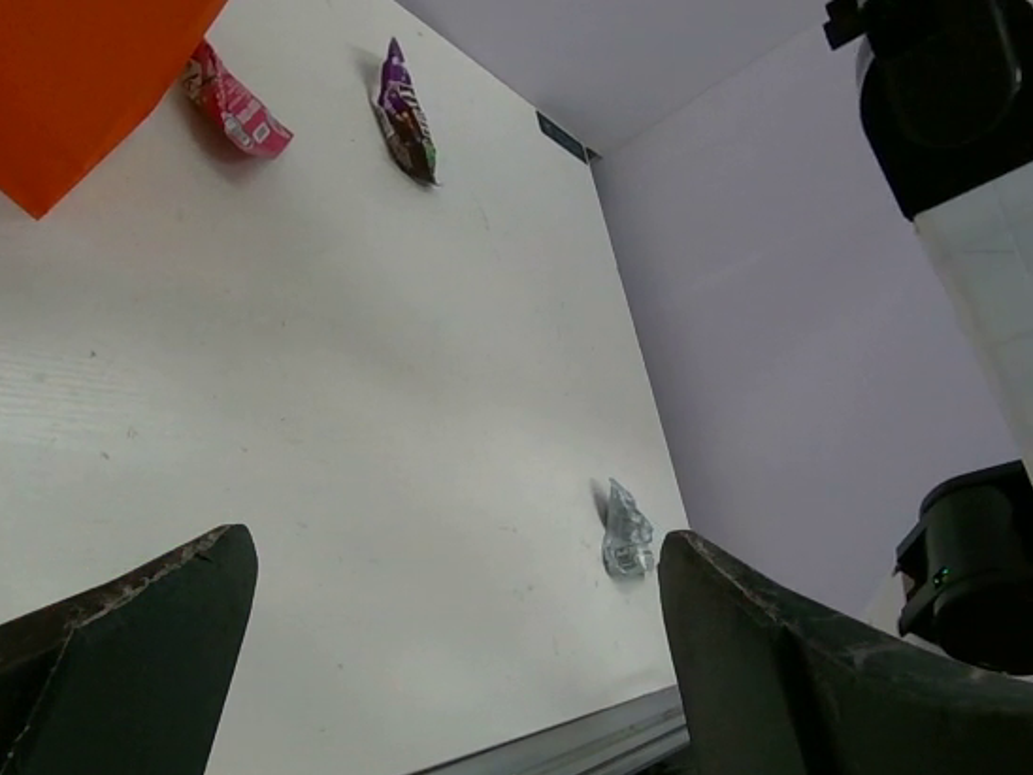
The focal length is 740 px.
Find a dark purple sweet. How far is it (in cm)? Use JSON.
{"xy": [402, 108], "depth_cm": 64.6}
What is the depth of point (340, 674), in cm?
43.5
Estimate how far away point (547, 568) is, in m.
0.626
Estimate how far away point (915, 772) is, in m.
0.061
